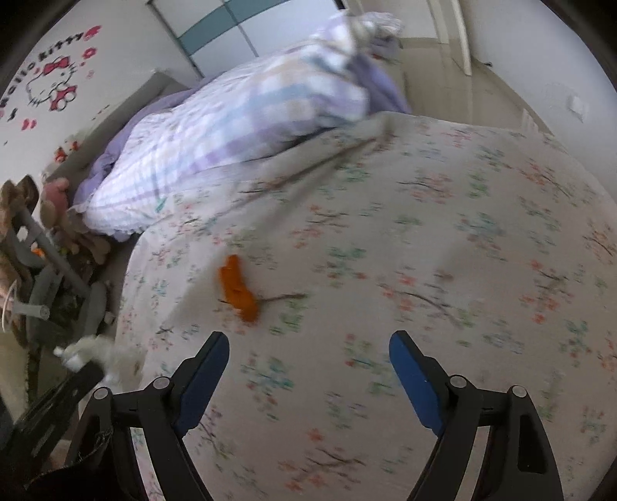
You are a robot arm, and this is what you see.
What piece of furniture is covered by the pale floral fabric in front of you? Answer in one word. Bed
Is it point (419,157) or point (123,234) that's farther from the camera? point (123,234)
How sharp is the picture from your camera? The picture is somewhat soft and grainy, with blur at the lower left.
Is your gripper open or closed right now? The gripper is open, with its two fingers spread apart.
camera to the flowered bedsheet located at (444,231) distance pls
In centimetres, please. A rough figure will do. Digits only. 17
